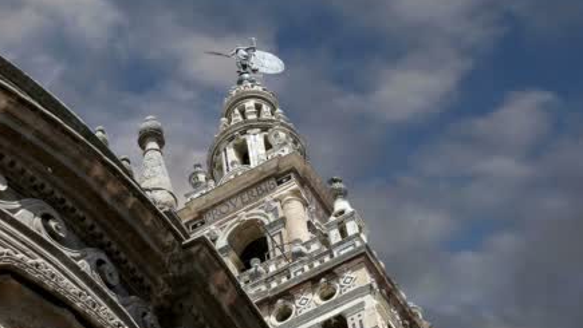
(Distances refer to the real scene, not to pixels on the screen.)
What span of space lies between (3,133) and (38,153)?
42 cm

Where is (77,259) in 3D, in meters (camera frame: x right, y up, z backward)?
(-2.08, -0.92, -12.59)

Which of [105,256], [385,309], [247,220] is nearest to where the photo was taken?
[105,256]

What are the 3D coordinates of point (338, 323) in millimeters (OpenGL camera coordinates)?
(1409, -4794, -39216)

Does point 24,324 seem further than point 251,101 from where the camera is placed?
No

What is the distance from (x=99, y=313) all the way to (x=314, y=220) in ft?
116

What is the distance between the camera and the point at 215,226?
4778 cm

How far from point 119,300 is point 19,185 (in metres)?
1.54

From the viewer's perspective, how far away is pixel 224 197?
160 ft

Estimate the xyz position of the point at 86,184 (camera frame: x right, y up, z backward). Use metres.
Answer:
(-2.07, -0.20, -13.14)

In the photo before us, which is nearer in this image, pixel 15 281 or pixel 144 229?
pixel 15 281

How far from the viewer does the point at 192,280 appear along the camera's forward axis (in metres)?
13.8

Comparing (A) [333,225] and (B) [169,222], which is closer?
(B) [169,222]

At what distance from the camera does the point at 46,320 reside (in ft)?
37.3

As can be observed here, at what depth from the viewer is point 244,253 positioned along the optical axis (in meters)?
47.8

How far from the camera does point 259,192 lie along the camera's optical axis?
48.5 meters

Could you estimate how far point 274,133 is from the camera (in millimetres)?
52037

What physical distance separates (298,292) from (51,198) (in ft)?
92.1

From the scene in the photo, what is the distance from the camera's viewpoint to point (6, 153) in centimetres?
1259

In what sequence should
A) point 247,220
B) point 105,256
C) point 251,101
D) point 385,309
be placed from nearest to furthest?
1. point 105,256
2. point 385,309
3. point 247,220
4. point 251,101

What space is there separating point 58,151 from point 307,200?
34.9 m

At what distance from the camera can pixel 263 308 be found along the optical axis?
133 feet

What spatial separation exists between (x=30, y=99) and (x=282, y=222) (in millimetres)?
33071
